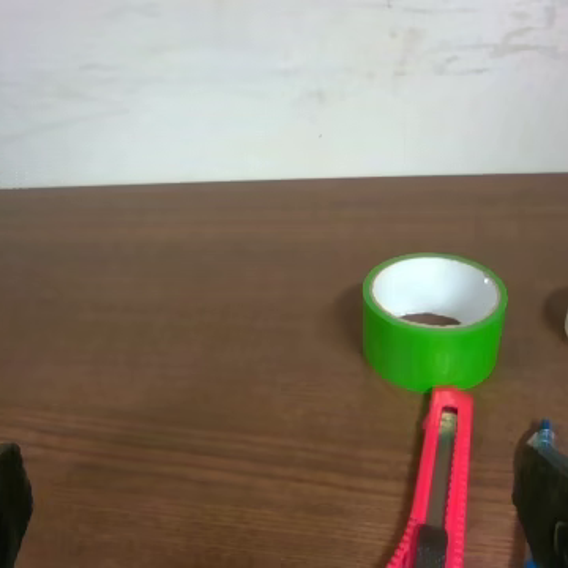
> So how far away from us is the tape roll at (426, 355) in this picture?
30.7 centimeters
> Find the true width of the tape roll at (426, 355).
8.2 centimeters
